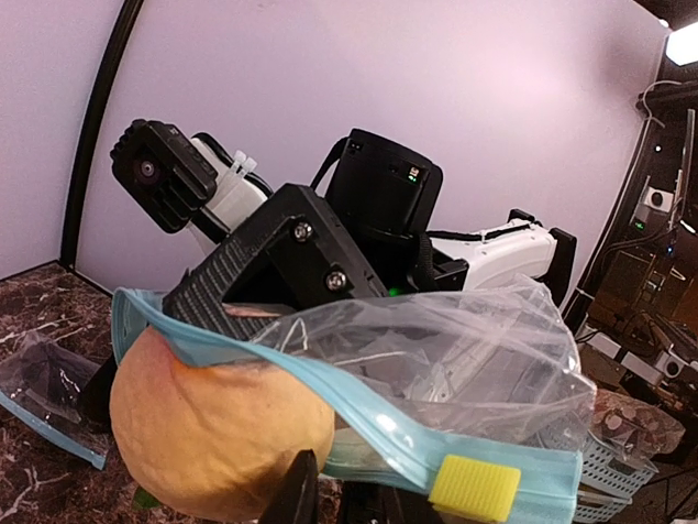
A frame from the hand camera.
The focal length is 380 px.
Operator: Report the depth value at the surface at column 579, row 72.
[A] 51 centimeters
[B] 98 centimeters
Robot: A
Operator: What is the depth value of the surface at column 666, row 249?
[A] 50 centimeters
[B] 77 centimeters
Robot: A
Operator: I'd like the distance from the camera to the surface at column 323, row 456.
[A] 9 centimeters
[B] 19 centimeters
[C] 42 centimeters
[D] 93 centimeters
Robot: A
Operator: For this image, determine the depth of the surface at column 194, row 331.
[A] 22 centimeters
[B] 13 centimeters
[C] 7 centimeters
[D] 4 centimeters
Robot: C
Operator: How far into the scene is the surface at column 287, row 448, counting from the camera?
[A] 4 centimeters
[B] 5 centimeters
[C] 8 centimeters
Robot: C
Operator: I want to know how far the surface at column 71, row 235 is from the camera.
[A] 69 centimeters
[B] 308 centimeters
[C] 146 centimeters
Robot: A
Operator: Give me the range from the camera to the surface at column 104, row 146.
[A] 66 centimeters
[B] 33 centimeters
Robot: A
